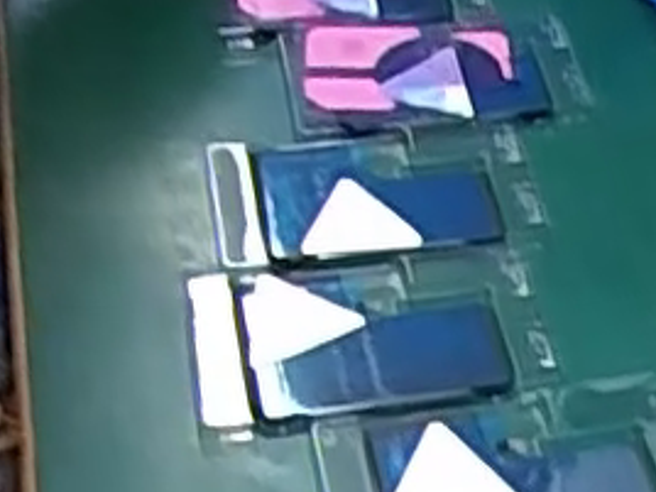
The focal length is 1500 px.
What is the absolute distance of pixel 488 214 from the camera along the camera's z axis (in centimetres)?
56.5

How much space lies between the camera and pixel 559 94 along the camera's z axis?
2.052 feet

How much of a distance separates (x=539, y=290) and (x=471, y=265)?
1.08 inches

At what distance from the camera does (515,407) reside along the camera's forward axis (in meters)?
0.504

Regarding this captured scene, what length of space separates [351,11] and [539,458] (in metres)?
0.244

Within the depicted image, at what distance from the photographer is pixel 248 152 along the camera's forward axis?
0.594m

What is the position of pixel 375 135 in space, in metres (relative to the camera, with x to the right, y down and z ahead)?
(0.019, -0.044, 0.596)

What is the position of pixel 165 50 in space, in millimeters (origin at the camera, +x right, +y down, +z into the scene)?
(-68, -82, 643)

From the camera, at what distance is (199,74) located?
0.639m

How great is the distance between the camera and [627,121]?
2.037 ft

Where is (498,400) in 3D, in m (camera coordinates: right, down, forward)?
(0.058, 0.052, 0.505)

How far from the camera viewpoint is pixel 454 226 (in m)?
0.561

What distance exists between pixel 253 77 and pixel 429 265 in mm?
147

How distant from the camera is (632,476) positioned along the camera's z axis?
0.477m

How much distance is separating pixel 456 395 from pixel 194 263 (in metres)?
0.113

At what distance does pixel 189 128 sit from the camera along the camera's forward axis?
2.084 ft

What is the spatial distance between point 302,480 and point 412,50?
22.1cm

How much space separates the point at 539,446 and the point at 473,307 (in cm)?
6.4
